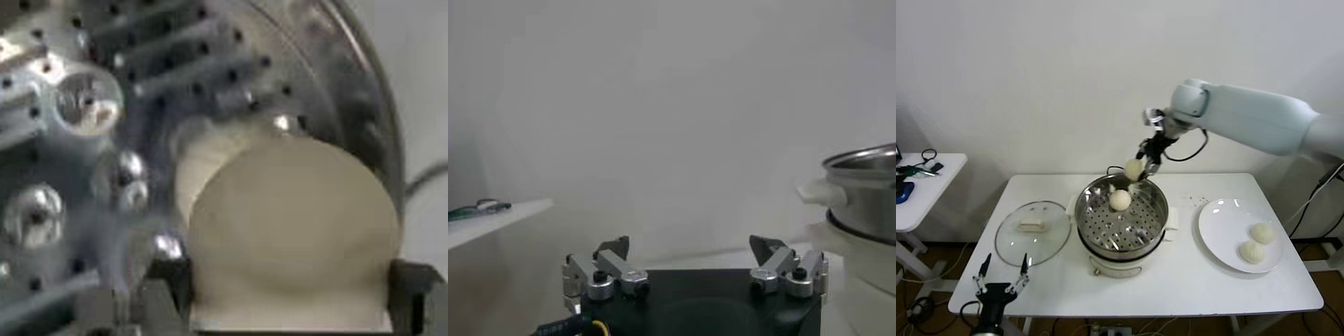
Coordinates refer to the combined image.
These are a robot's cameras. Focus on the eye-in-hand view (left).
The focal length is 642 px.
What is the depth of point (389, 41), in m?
0.614
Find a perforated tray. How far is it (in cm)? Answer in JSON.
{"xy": [3, 209], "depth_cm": 35.9}
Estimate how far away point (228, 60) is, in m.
0.409
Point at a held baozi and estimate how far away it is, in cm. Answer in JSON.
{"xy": [285, 226], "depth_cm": 22.7}
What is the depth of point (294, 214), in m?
0.228
